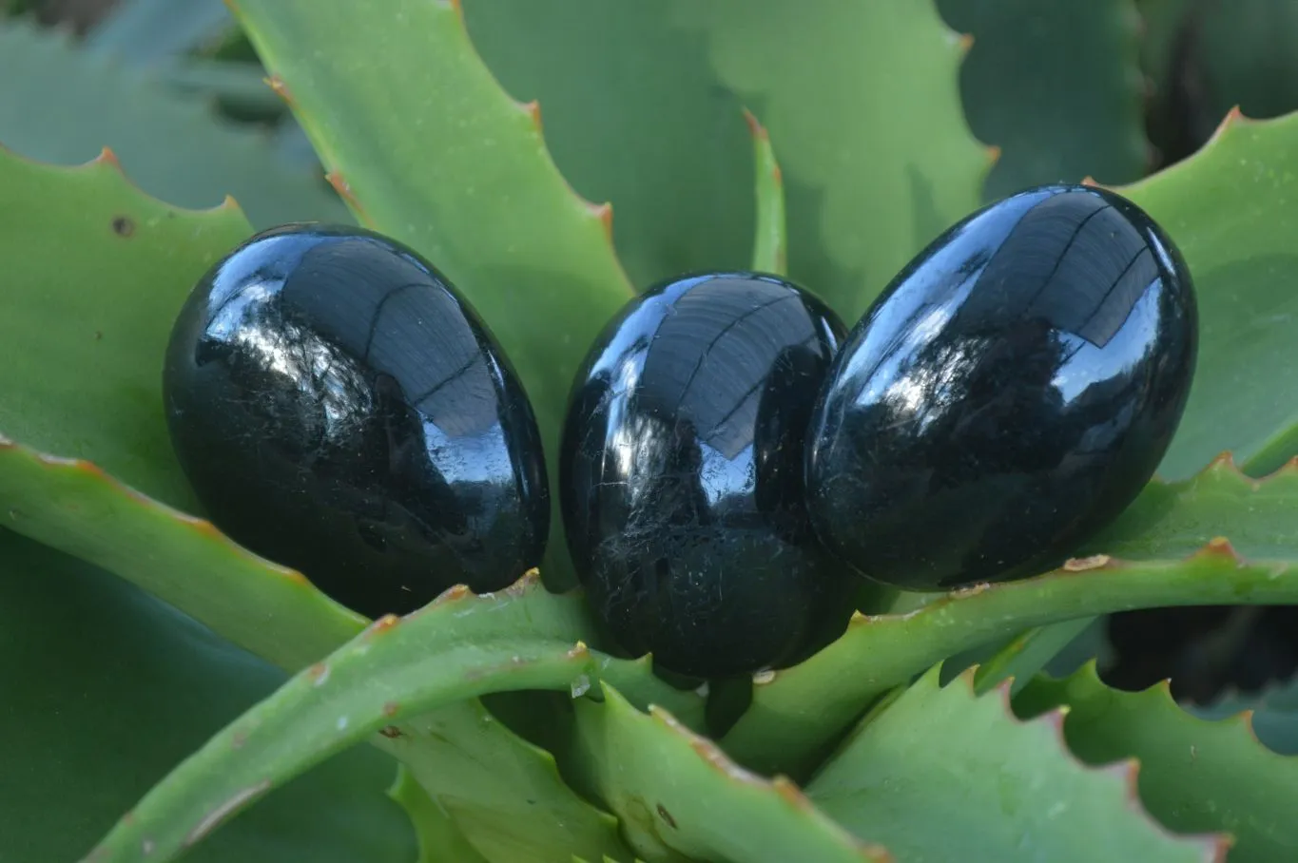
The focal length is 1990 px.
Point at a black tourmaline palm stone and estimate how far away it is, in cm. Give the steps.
Location: (1006, 393)
Edges: (850, 560), (1154, 224)
Apparent span = √((1154 - 850)² + (560 - 224)²) = 453 px
Actual span ≈ 5.8 cm
Depth = focal length · actual span / apparent span = 1990 · 5.8 / 453 = 25.5 cm
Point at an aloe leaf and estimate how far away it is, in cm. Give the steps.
Location: (767, 204)
Edges: (756, 117), (774, 273)
Apparent span = √((774 - 756)² + (273 - 117)²) = 157 px
Actual span ≈ 2.5 cm
Depth = focal length · actual span / apparent span = 1990 · 2.5 / 157 = 31.7 cm
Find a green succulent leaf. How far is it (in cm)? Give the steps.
Location: (699, 795)
Edges: (579, 738), (882, 862)
Apparent span = √((882 - 579)² + (862 - 738)²) = 327 px
Actual span ≈ 4.0 cm
Depth = focal length · actual span / apparent span = 1990 · 4.0 / 327 = 24.3 cm
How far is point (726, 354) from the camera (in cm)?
26.8
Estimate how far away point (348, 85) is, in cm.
31.6
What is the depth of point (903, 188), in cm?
34.7
